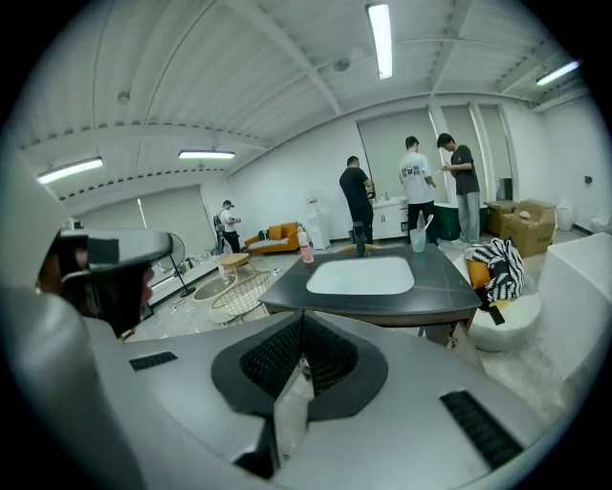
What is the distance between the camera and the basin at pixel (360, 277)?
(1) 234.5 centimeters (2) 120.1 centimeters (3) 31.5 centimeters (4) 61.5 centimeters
4
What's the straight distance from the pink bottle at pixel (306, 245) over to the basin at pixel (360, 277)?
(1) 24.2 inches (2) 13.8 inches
2
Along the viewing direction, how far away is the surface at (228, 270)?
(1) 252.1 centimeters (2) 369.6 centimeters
1
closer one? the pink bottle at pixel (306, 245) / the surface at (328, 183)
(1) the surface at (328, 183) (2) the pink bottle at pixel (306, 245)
2
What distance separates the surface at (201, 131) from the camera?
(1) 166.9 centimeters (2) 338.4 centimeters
1
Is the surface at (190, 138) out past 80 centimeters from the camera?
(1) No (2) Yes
2
